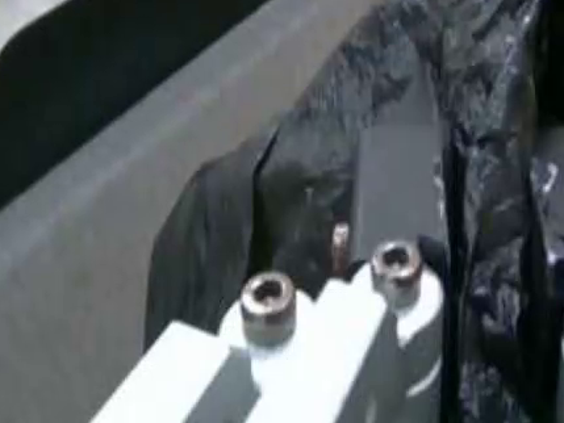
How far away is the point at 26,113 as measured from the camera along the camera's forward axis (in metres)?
0.458

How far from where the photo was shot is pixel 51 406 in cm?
51.2

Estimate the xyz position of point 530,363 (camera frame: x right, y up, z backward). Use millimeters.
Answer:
(37, -17, -92)

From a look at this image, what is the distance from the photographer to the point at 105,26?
488 mm

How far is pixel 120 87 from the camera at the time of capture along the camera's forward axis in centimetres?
51.2

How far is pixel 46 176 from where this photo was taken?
0.483m

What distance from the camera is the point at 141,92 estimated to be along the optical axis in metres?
0.531

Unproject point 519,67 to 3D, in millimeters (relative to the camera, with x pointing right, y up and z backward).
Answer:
(42, 19, -108)

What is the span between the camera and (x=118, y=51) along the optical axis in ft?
1.655

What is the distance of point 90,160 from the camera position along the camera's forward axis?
1.632 feet

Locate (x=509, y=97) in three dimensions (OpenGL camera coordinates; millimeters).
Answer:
(40, 15, -106)

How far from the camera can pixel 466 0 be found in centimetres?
12.3
